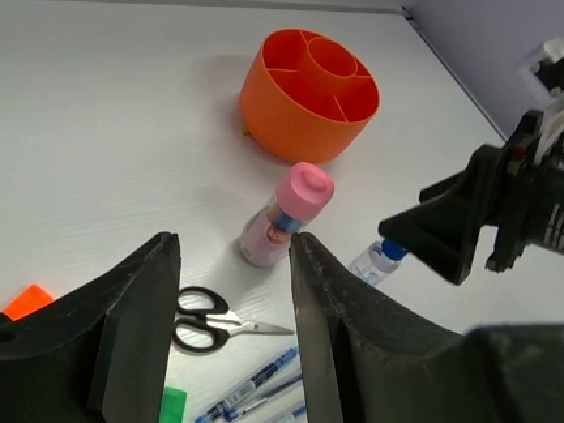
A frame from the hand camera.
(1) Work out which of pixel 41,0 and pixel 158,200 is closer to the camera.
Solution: pixel 158,200
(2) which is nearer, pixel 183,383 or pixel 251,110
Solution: pixel 183,383
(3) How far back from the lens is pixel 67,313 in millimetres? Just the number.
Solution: 84
